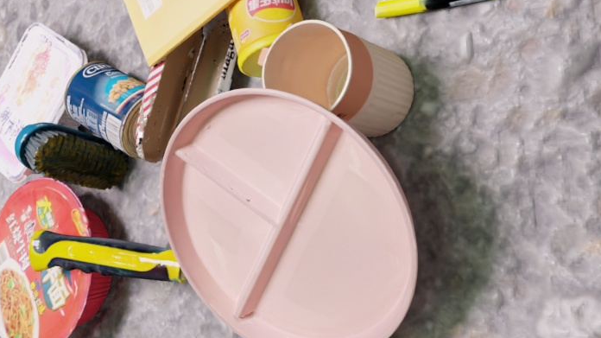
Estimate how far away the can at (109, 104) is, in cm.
85.8
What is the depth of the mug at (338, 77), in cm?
66.2
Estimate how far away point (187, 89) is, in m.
0.750
